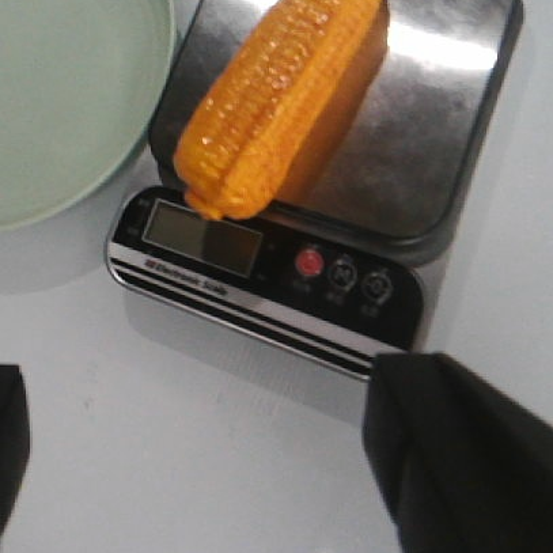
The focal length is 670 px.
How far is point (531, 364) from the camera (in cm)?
27.8
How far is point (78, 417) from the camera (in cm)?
32.5
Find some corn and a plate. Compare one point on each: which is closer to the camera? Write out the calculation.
Corn: pixel (243, 136), depth ≈ 25.9 cm
Plate: pixel (14, 52), depth ≈ 38.6 cm
Depths: 25.9 < 38.6
Closer to the camera: corn
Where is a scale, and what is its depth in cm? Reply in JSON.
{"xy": [330, 276], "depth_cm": 28.6}
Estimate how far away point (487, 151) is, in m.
0.31
